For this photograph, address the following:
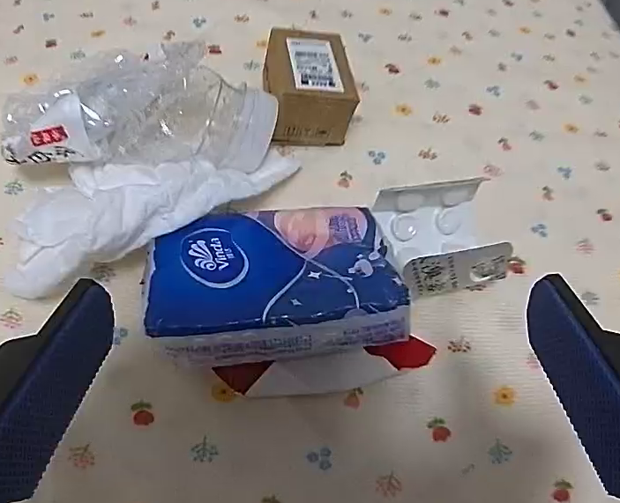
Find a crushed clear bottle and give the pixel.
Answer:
(139, 118)

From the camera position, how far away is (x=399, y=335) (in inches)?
5.96

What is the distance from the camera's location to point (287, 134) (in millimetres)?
209

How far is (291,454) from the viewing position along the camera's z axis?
15.2 cm

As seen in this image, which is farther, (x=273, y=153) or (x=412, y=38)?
(x=412, y=38)

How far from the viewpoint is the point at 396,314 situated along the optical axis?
0.480 ft

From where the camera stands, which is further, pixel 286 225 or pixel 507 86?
pixel 507 86

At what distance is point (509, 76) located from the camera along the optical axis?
0.263m

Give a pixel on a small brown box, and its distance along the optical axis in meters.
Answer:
[312, 85], 0.199 meters

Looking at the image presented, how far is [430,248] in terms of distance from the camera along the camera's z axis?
7.64 inches

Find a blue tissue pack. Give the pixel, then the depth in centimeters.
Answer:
(275, 281), 15.0 centimeters

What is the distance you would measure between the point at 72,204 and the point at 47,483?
0.282ft

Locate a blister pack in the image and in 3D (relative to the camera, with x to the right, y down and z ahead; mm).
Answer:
(434,225), at (45, -9, 196)

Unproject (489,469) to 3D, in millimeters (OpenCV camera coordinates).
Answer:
(53, 70, 152)

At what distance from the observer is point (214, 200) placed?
6.61 inches

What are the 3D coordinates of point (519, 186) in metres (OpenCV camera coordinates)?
(0.089, -0.025, 0.218)

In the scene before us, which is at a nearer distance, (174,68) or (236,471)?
(236,471)

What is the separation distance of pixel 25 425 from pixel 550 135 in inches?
9.60

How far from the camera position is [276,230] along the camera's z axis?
6.62 inches

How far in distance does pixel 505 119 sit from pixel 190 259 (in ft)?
0.552

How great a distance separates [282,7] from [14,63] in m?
0.147

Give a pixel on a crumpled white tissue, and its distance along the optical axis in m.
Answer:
[134, 211], 0.155 m
